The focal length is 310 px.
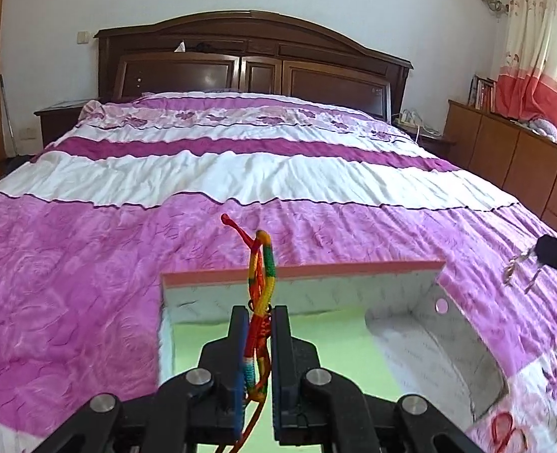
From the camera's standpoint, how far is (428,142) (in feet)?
5.864

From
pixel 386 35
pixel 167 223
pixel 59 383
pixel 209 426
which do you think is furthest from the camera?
pixel 386 35

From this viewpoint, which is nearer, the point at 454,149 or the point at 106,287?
the point at 106,287

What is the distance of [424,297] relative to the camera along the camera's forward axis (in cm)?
31.5

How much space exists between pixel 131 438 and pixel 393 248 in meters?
0.432

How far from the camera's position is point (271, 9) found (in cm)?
157.6

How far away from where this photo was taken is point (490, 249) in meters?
0.500

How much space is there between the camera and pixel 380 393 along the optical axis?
0.237 meters

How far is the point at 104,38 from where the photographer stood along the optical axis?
142.5 cm

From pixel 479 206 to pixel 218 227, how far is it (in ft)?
2.345

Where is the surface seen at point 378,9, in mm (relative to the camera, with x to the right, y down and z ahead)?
(702, -1479, 1646)

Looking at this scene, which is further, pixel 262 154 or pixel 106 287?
pixel 262 154

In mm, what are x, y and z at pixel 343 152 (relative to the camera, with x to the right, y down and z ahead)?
(202, -231, 932)

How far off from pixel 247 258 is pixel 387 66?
6.589ft

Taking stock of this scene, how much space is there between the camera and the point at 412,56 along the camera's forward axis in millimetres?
1844

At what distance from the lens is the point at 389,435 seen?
0.061m

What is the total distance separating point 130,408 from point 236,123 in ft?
3.783

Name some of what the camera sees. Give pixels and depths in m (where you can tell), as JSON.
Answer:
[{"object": "rainbow cord bracelet", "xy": [262, 272]}, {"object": "box", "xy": [459, 353], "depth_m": 0.261}]
